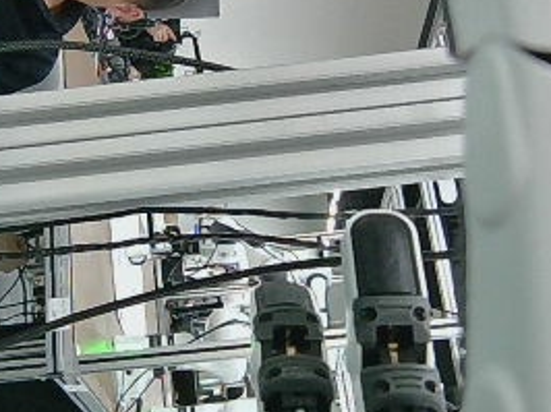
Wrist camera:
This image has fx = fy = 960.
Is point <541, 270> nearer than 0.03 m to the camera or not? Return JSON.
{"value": false}
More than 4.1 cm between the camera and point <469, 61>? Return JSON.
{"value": true}
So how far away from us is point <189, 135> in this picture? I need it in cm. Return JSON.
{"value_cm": 47.5}
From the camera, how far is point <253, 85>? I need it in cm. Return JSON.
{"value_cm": 48.6}
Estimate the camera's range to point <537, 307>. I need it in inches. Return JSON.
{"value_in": 2.8}
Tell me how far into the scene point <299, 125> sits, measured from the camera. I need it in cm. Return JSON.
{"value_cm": 47.7}
